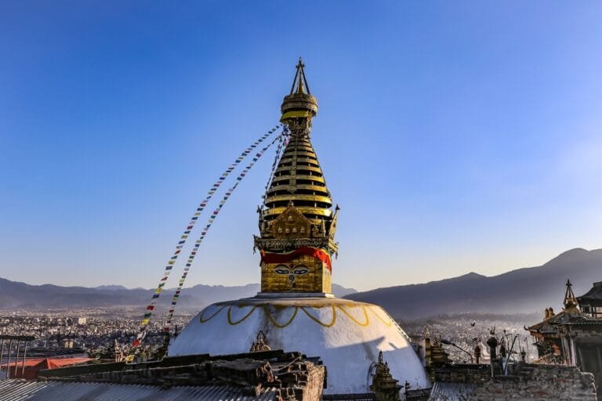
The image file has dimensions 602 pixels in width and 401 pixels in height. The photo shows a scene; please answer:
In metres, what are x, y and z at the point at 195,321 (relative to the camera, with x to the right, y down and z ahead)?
(-5.50, 6.32, 25.38)

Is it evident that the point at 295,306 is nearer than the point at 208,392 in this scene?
No

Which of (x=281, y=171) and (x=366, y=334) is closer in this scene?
(x=366, y=334)

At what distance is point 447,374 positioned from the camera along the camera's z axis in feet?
77.1

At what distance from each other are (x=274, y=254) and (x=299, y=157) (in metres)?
6.37

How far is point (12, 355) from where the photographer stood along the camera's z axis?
54.4 meters

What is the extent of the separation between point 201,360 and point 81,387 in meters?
2.80

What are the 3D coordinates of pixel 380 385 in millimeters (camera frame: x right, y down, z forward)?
(3162, 7367, 19328)

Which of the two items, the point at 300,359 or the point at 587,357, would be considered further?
the point at 587,357

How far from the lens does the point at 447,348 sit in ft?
231

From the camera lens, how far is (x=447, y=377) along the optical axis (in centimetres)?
2347

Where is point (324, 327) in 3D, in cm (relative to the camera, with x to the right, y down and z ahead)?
(108, 574, 2191)

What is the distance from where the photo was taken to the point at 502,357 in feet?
53.3

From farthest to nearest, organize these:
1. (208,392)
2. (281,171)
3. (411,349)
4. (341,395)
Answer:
(281,171)
(411,349)
(341,395)
(208,392)

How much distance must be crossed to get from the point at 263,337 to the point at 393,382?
5826mm

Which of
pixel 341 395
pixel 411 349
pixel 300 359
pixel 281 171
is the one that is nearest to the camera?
pixel 300 359

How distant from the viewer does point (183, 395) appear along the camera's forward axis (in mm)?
9789

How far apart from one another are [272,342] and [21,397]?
38.9 feet

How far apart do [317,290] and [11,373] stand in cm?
2097

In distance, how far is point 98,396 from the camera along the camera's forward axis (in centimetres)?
1042

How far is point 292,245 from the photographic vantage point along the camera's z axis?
87.6ft

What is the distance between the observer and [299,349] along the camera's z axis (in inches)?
832

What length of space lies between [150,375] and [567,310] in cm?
2380
